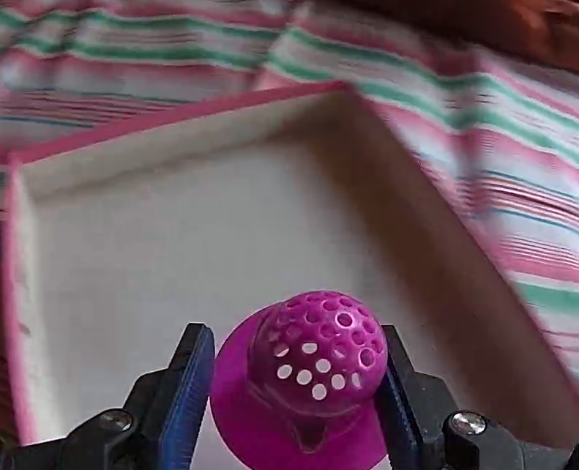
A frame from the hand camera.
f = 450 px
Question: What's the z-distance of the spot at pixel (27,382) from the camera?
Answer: ~5.4 inches

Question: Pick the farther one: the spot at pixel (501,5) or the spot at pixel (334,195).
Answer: the spot at pixel (501,5)

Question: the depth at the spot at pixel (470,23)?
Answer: ~13.0 inches

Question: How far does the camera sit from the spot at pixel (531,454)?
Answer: ~2.7 inches

